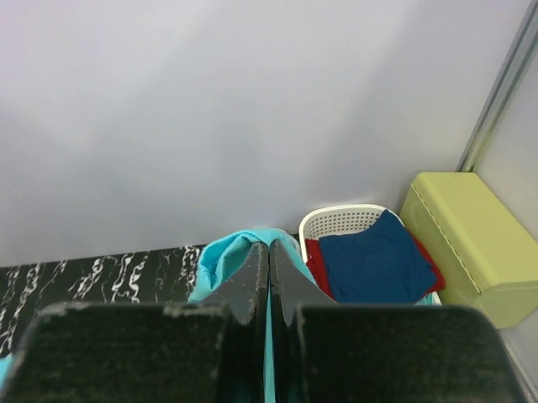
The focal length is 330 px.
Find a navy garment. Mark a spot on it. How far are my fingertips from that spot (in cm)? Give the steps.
Where the fingertips would meet: at (268, 248), depth ~ 14.9 cm
Navy garment: at (376, 264), depth ~ 68.8 cm
Ahead = object depth - fingertip depth = 68.8 - 14.9 = 53.9 cm
Right of the fingertips ~ 21.9 cm
Down from the fingertips ~ 10.6 cm
Total distance = sqrt(ahead**2 + right**2 + down**2) = sqrt(53.9**2 + 21.9**2 + 10.6**2) = 59.1 cm
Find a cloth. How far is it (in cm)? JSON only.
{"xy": [316, 264], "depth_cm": 70.2}
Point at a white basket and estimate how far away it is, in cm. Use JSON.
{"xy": [350, 218], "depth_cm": 81.7}
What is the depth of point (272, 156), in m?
0.675
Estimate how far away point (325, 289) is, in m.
0.675
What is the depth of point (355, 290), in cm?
66.6
